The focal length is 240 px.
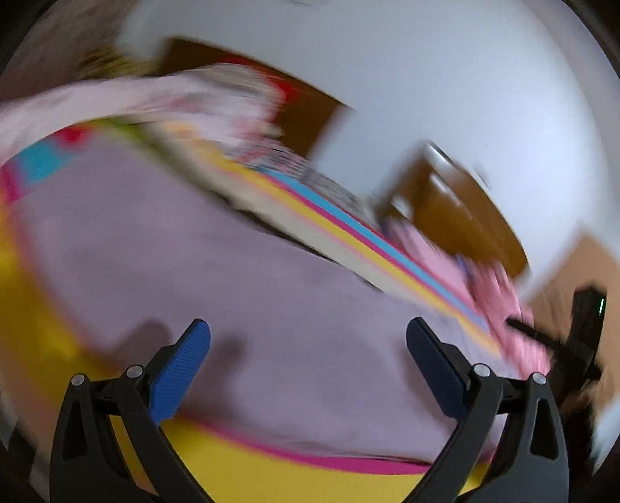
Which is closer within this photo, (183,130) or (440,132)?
(183,130)

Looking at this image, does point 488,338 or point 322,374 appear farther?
point 488,338

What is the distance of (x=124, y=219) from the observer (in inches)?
5.61

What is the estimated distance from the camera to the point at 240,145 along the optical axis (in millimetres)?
867

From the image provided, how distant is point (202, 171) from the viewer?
28.9 centimetres

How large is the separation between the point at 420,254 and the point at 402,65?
1187 mm

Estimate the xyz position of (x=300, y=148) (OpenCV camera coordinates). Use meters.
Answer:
(-0.048, -0.665, 1.413)

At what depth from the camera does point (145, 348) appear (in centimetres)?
10.2

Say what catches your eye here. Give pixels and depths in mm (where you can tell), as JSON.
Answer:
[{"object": "striped blanket", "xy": [271, 476]}, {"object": "lilac pants", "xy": [290, 279], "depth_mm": 210}]

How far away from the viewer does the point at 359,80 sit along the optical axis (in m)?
1.163

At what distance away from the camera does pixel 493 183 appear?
4.680ft

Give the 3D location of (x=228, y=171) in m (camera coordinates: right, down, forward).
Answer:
(-0.119, -0.125, 0.336)

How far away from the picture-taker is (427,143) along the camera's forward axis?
4.407 feet

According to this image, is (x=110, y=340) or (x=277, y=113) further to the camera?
(x=277, y=113)

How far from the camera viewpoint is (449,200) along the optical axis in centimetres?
140.0

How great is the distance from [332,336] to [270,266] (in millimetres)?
80

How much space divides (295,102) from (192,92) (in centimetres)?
64.5

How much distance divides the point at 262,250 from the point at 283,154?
1.184 m
